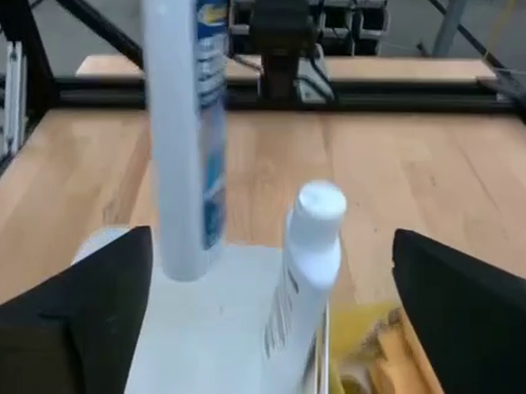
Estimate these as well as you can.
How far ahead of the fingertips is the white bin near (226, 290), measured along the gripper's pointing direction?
Roughly 21.3 centimetres.
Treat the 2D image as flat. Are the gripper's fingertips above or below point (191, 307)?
Above.
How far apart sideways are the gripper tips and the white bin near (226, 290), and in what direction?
2.3 centimetres left.
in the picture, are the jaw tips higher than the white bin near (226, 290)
Yes.
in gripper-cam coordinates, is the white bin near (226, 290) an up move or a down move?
Down.
